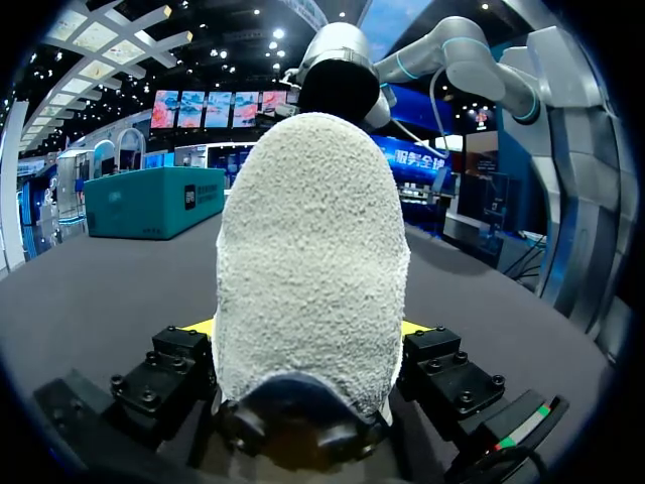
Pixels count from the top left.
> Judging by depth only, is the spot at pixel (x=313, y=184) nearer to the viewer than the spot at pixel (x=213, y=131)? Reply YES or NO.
YES
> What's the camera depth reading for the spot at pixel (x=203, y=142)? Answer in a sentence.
That's 4.11 m.
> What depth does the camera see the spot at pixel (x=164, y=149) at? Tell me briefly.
Looks like 3.87 m.
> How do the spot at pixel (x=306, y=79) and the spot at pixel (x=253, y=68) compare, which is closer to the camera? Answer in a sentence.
The spot at pixel (x=306, y=79) is nearer.
